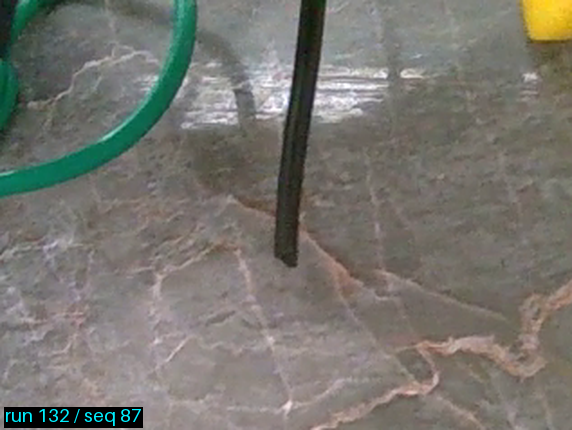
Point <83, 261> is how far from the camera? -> 104 mm.
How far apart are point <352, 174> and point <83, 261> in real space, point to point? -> 41 mm.
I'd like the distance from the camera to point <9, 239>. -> 109 mm.
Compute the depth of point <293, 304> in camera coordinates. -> 92 mm.
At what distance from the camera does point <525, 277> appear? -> 85 mm.
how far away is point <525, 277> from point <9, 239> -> 75 mm.
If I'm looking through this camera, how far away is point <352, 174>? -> 97 mm.
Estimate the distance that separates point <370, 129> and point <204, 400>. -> 43 mm.
